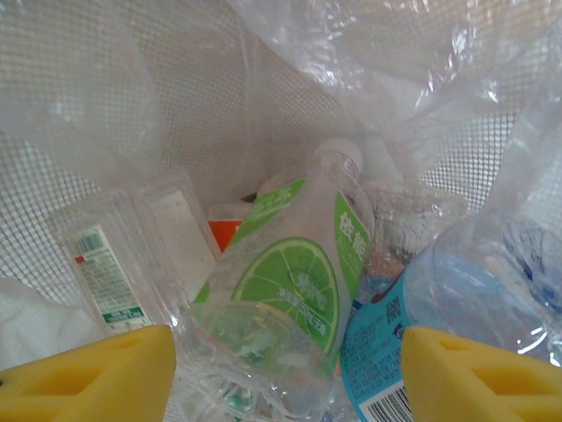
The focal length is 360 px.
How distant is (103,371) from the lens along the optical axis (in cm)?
6.8

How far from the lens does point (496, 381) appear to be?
0.234ft

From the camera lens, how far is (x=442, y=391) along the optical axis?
0.234 ft

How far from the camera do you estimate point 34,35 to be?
12.1 cm

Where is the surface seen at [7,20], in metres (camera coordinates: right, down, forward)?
(-0.086, -0.060, 0.114)

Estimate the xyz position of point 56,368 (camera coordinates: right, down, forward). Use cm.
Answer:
(-4.4, 3.1, 7.0)

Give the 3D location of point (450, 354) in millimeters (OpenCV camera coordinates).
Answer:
(35, 30, 74)

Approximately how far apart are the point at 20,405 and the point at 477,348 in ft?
0.28

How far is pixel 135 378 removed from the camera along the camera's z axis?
0.234ft

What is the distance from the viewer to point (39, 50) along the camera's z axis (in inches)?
4.91

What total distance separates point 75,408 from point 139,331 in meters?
0.03

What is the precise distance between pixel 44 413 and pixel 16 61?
115 mm

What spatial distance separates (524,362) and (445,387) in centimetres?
1.7

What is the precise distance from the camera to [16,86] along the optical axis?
0.409 feet

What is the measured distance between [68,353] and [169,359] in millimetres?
25

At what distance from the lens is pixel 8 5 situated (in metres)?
0.11

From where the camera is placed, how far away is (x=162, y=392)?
87mm
